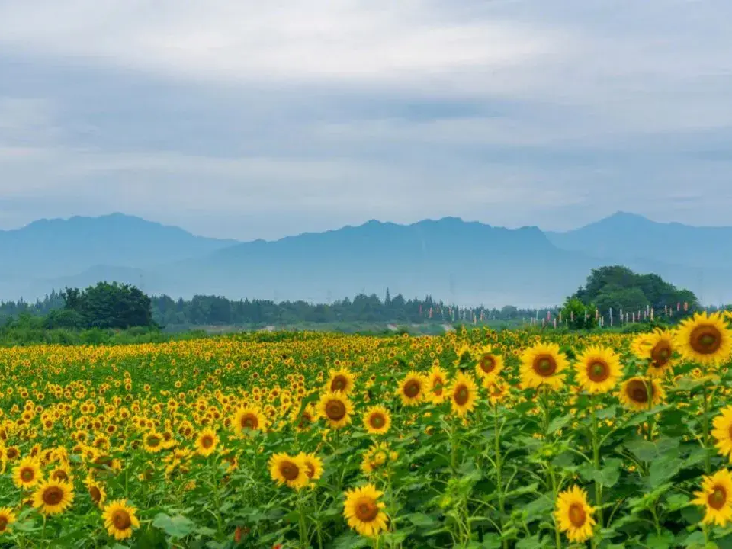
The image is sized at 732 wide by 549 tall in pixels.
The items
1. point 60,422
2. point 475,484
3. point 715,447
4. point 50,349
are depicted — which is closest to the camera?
point 715,447

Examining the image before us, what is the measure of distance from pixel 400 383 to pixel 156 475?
223 cm

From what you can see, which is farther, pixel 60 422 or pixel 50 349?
pixel 50 349

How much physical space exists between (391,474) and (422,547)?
0.56 metres

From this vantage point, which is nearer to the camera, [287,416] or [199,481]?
[199,481]

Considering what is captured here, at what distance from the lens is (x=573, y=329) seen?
36.6 meters

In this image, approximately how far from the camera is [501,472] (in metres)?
5.10

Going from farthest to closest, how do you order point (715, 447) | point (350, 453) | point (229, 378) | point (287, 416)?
point (229, 378) > point (287, 416) > point (350, 453) > point (715, 447)

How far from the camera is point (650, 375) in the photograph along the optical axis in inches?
174

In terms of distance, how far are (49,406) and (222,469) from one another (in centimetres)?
1112

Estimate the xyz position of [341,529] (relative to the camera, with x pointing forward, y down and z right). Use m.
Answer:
(5.70, 1.63, -0.15)

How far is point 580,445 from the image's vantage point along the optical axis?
495 cm

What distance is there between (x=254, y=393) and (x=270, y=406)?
1643 mm

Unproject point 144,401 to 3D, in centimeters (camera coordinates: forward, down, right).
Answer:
(1346, 193, -336)

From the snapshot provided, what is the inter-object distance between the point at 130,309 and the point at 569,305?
3495 centimetres

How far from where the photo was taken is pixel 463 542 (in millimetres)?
4499

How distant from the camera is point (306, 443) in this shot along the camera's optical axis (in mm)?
5732

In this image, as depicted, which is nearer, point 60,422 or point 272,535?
point 272,535

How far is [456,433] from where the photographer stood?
5207mm

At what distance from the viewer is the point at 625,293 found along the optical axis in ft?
237

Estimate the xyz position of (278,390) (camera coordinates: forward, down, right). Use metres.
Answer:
(11.17, 1.46, -1.10)

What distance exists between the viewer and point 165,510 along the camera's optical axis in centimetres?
588

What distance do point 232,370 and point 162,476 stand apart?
49.2 feet
